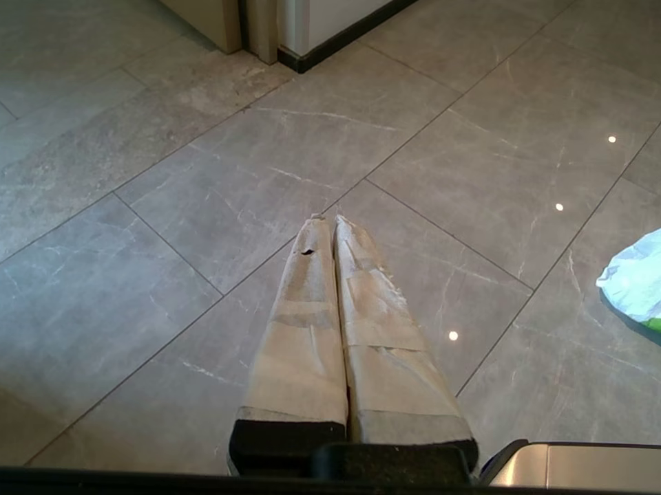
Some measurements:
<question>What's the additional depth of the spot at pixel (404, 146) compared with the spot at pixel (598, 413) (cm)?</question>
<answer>About 33 centimeters</answer>
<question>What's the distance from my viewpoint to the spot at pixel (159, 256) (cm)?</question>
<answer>About 87 centimeters</answer>
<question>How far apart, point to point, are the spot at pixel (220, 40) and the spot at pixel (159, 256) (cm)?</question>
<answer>About 72 centimeters</answer>
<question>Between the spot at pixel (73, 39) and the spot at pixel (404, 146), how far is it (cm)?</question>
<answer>About 105 centimeters</answer>
